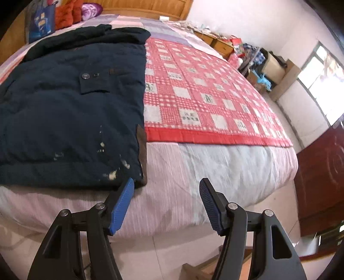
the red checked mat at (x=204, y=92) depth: 12.9 in.
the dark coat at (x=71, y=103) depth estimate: 6.5 in.
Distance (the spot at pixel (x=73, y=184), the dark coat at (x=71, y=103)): 5.2 in.
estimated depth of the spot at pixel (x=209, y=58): 23.5 in.
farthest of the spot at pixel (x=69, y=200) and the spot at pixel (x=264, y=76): The spot at pixel (x=264, y=76).
